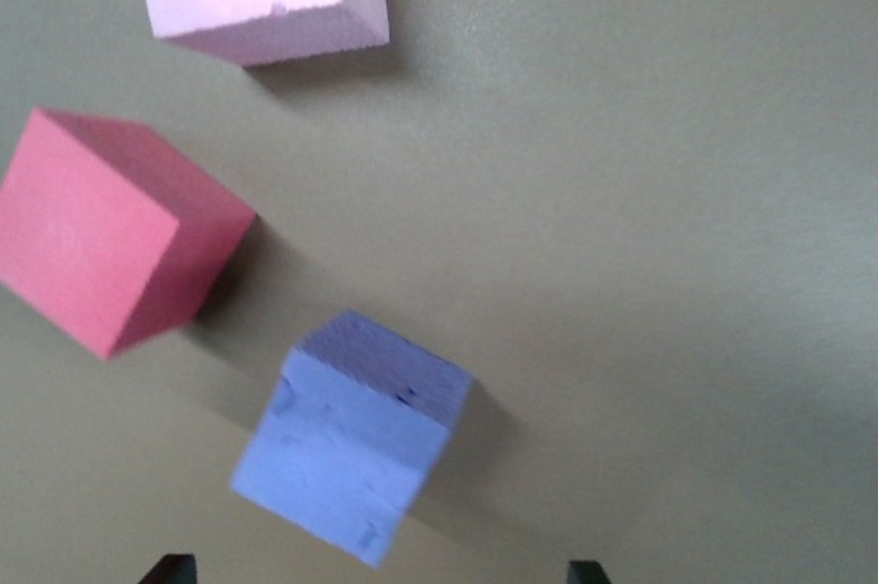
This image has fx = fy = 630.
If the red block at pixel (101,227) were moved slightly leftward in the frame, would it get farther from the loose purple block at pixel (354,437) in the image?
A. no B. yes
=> B.
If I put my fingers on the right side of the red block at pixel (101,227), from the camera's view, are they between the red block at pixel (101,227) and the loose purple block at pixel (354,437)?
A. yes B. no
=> A.
